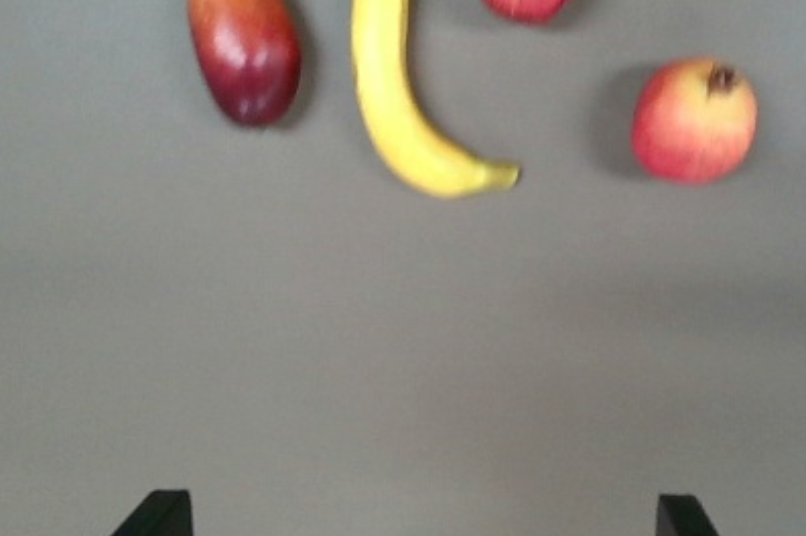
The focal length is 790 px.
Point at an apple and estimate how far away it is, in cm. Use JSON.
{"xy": [695, 112], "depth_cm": 47.2}
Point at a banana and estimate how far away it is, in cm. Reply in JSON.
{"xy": [415, 149], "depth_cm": 52.5}
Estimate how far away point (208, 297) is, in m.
0.59
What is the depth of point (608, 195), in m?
0.56
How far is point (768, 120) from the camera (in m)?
0.54
